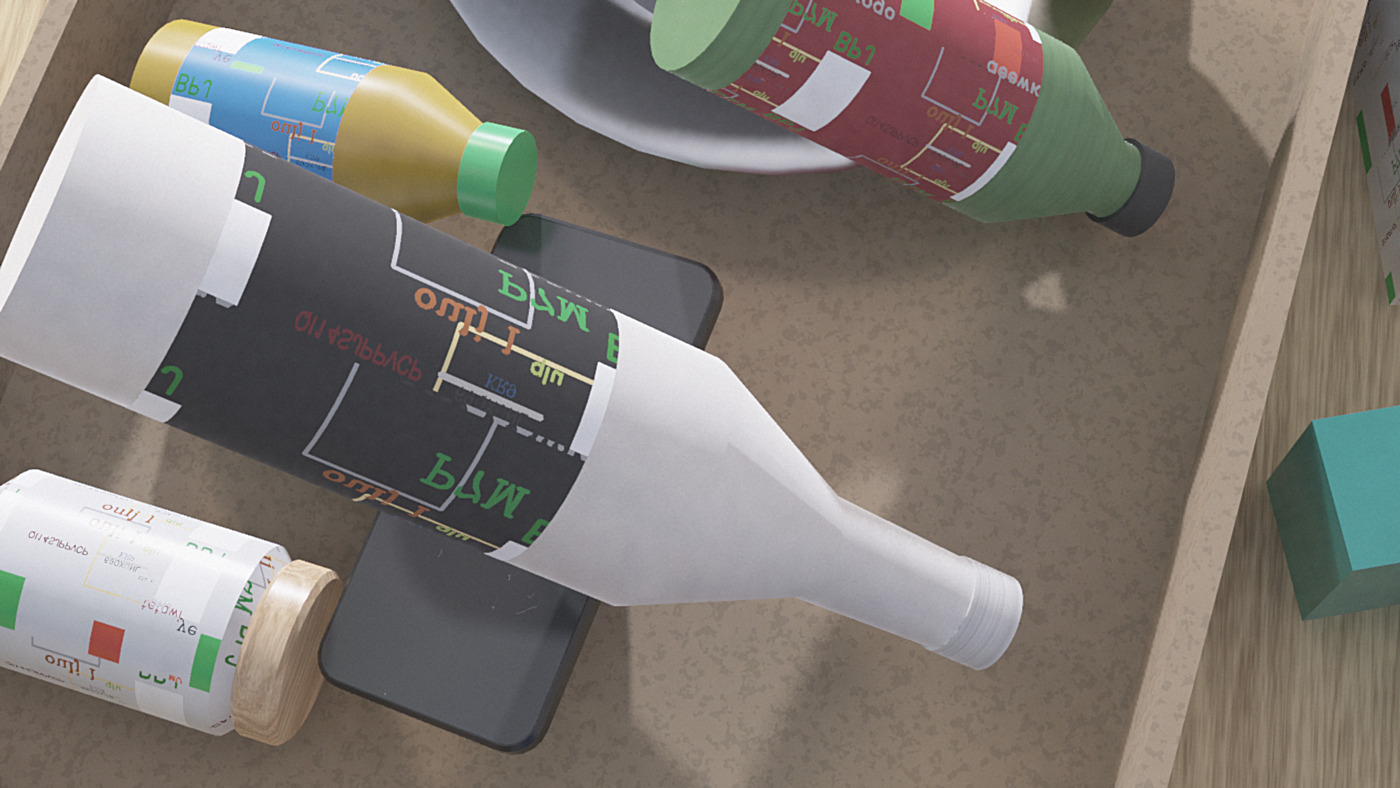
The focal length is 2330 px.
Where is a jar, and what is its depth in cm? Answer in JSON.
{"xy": [159, 610], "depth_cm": 68.9}
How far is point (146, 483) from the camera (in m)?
0.765
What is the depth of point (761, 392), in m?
0.772
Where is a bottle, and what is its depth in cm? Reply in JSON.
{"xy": [926, 101], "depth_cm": 69.8}
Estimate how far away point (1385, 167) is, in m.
0.774
